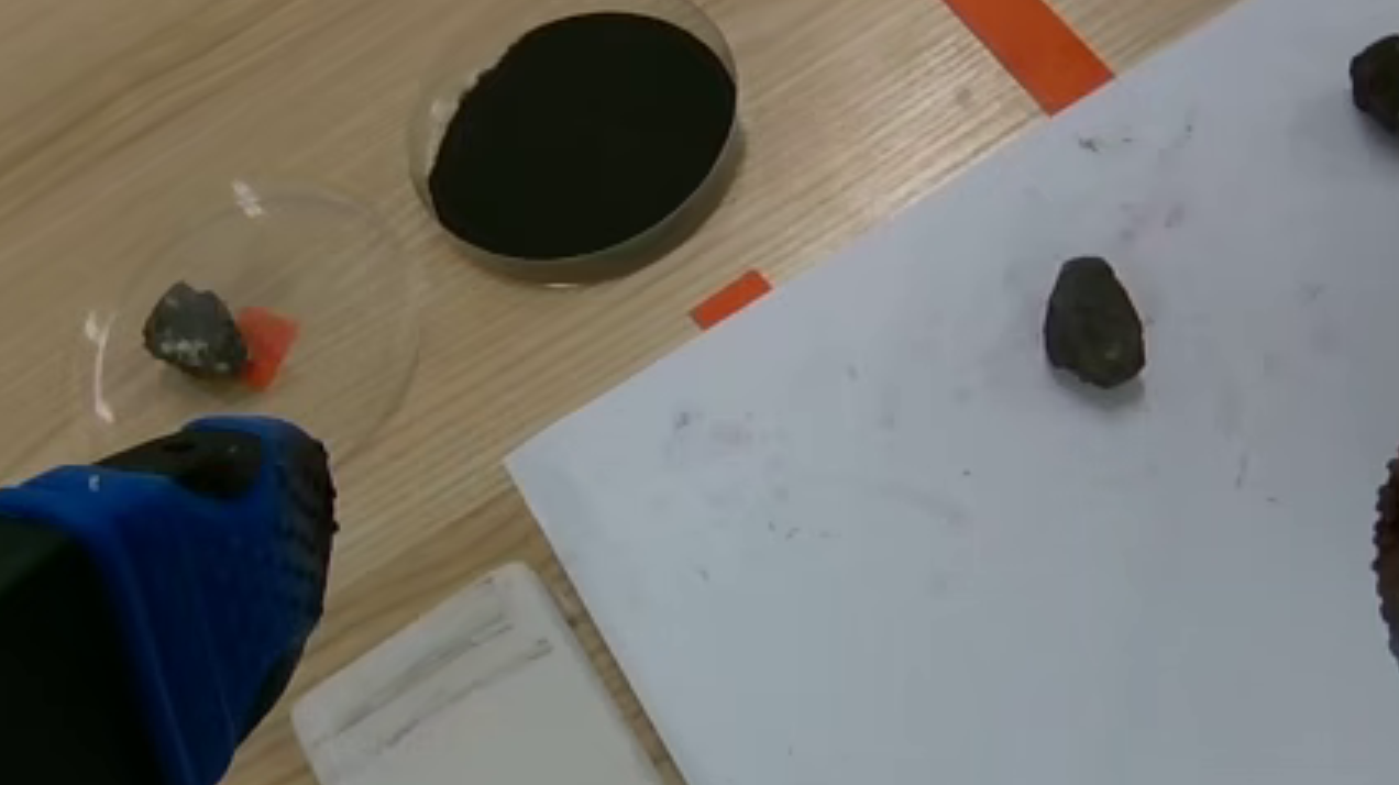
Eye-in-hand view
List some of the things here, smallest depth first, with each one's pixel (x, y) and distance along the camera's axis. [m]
- dark rock: [1090, 324], 0.284 m
- dark rock: [193, 331], 0.320 m
- clear petri dish: [318, 282], 0.341 m
- black powder: [588, 130], 0.342 m

